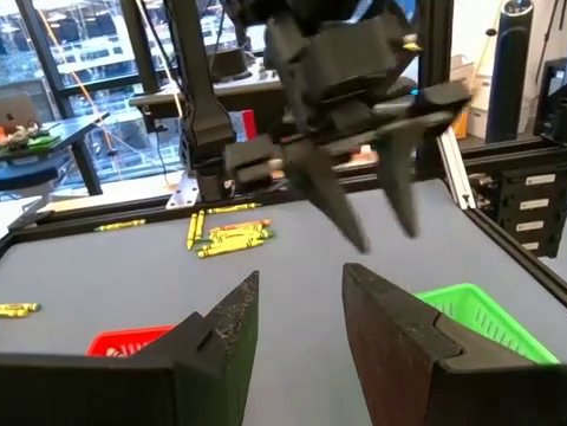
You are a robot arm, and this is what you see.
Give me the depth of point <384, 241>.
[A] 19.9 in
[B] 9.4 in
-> A
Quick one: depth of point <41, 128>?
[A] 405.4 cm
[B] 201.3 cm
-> B
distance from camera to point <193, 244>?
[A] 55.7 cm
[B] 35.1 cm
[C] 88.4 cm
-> A
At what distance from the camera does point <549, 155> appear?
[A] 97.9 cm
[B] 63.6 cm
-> B
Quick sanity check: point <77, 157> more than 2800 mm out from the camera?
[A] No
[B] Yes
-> A
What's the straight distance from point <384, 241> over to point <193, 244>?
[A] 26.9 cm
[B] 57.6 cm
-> A
